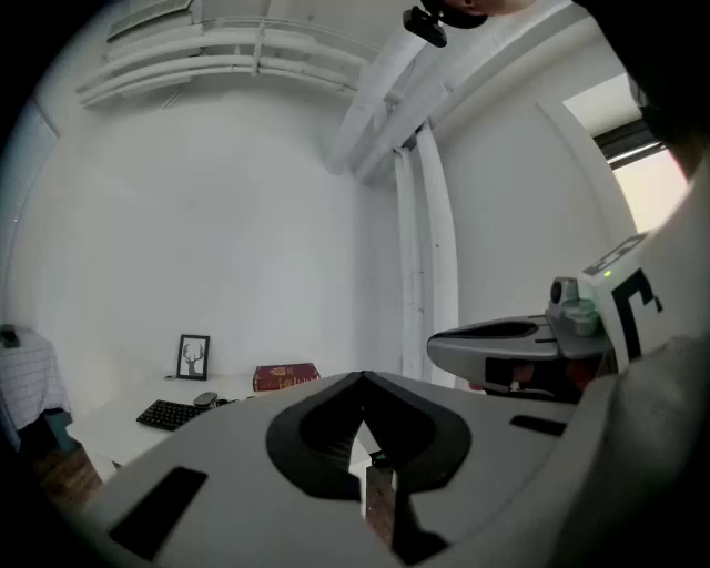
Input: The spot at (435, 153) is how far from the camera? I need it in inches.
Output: 24.0 in.
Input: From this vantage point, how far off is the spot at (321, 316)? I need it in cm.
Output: 85.5 cm or so.
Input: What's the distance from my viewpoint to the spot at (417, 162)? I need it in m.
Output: 0.740 m.
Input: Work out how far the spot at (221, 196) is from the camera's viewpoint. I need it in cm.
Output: Looks like 70.7 cm.
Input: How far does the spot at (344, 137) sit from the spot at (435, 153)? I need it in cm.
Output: The distance is about 48.9 cm.
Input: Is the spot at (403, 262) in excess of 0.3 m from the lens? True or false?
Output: True
